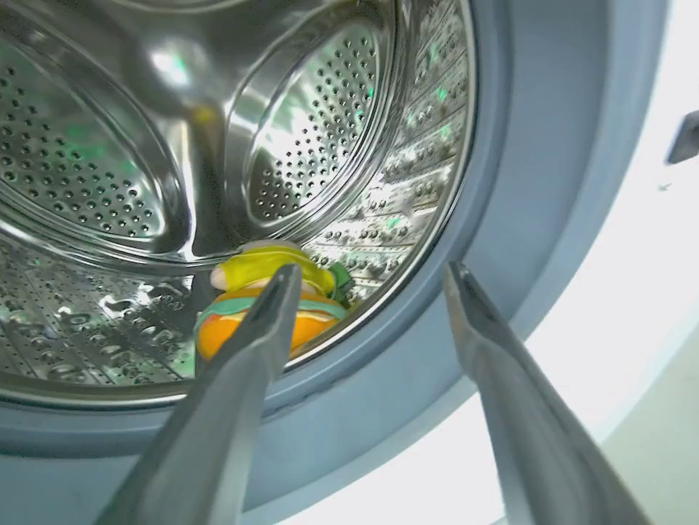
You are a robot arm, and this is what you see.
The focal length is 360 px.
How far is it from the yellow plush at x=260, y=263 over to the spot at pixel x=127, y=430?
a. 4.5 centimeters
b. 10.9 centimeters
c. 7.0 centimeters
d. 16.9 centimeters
d
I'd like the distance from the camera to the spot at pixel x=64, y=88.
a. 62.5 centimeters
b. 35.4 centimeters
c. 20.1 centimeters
b
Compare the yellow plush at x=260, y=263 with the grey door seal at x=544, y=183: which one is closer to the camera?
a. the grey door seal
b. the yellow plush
a
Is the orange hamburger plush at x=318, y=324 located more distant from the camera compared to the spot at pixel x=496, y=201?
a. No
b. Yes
b
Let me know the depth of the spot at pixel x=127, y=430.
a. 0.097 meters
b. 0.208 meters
b
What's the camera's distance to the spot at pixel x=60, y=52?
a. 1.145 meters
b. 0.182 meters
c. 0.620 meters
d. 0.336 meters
d
